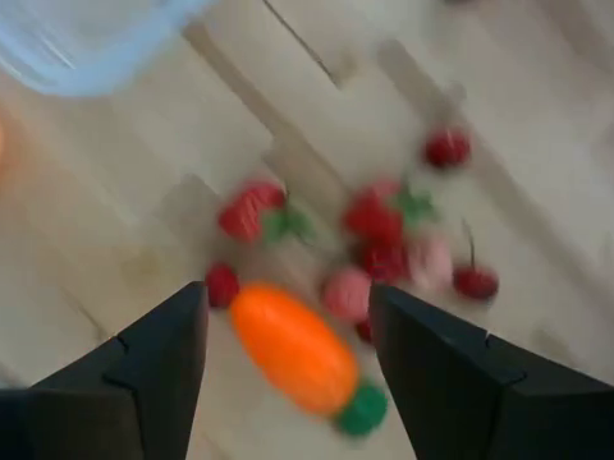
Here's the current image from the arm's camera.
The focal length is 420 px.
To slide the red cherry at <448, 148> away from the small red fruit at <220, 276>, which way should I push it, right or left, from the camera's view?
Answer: right
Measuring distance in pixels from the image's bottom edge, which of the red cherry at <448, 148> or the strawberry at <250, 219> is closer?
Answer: the strawberry
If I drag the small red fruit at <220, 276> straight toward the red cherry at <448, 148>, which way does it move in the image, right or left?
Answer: right
